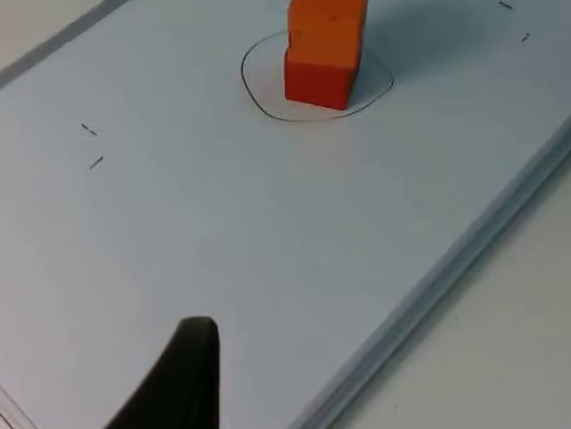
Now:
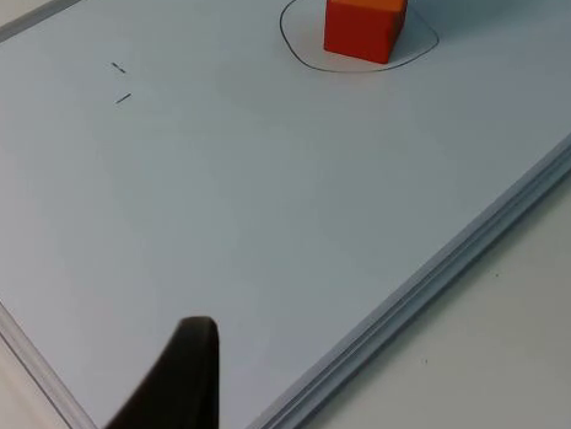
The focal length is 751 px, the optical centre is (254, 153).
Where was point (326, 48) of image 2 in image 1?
[287, 97]
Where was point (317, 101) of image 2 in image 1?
[282, 154]
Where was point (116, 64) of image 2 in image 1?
[86, 126]
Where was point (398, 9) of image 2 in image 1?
[352, 65]
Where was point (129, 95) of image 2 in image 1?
[102, 158]
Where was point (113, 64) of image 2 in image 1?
[83, 126]
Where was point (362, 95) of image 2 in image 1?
[325, 145]
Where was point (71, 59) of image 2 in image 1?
[42, 123]
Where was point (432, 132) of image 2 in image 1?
[392, 180]
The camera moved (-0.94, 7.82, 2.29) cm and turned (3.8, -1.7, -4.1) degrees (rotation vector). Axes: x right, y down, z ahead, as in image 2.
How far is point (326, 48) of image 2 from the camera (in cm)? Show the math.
Match in image 1: (287, 97)
Lens distortion: small
Corrected for the turn = (287, 97) rotated by (-3.8, 1.7, 4.1) degrees = (311, 150)
Parallax in y = 150 − 48 = 102 px
Pixels from centre = 150 − 153 = -3 px
Depth = (focal length × move down − pixels from centre × move ahead) ÷ parallax = (751 × 7.82 − (-3) × 2.29) ÷ 102 = (5872.82 − (-6.87)) ÷ 102 = 5879.69 ÷ 102 = 57.6 cm
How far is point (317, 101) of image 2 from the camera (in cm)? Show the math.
Match in image 1: (282, 154)
Lens distortion: small
Corrected for the turn = (282, 154) rotated by (-3.8, 1.7, 4.1) degrees = (302, 207)
Parallax in y = 207 − 101 = 106 px
Pixels from centre = 207 − 153 = 54 px
Depth = (focal length × move down − pixels from centre × move ahead) ÷ parallax = (751 × 7.82 − 54 × 2.29) ÷ 106 = (5872.82 − 123.66) ÷ 106 = 5749.16 ÷ 106 = 54.2 cm
